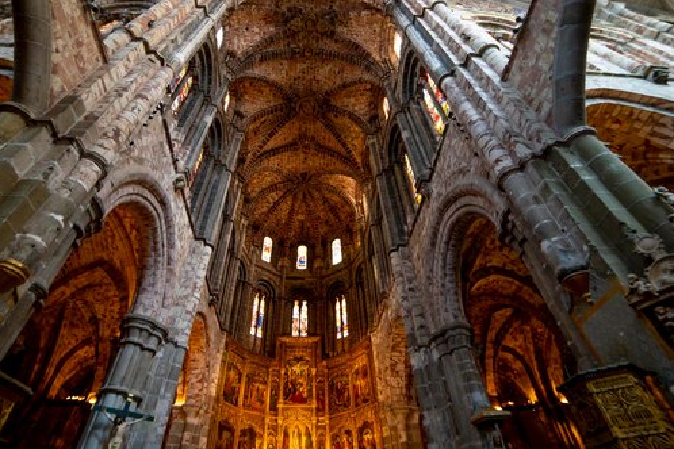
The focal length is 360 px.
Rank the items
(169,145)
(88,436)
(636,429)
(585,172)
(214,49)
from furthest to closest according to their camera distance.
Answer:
(214,49) → (169,145) → (88,436) → (585,172) → (636,429)

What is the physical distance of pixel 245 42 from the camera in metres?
15.2

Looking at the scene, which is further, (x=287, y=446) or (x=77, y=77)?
(x=287, y=446)

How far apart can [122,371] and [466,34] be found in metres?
10.4

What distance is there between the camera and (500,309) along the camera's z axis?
43.2ft

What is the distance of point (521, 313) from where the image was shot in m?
13.9

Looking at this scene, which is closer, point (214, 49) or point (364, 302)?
point (214, 49)

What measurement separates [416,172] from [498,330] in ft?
23.9

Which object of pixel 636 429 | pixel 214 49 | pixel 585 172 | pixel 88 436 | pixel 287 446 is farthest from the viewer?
pixel 287 446

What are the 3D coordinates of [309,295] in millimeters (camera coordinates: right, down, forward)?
(-1706, 4113, 21376)

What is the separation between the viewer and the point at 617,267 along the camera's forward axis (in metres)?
3.87

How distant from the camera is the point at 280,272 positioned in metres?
21.4

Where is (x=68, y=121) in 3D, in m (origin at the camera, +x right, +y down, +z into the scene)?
(-3.81, -1.47, 4.81)

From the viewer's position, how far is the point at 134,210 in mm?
7838

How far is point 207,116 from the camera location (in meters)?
12.1

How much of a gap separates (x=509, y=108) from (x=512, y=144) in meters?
0.88

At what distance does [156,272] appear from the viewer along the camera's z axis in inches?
329

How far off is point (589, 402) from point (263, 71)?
1663 cm

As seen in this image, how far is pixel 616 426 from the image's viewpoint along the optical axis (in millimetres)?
3135

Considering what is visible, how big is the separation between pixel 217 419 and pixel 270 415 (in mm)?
2912

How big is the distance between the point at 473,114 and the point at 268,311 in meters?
16.0

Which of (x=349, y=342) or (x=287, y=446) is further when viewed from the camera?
(x=349, y=342)

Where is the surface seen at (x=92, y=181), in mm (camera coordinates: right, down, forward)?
(-3425, -601, 4821)
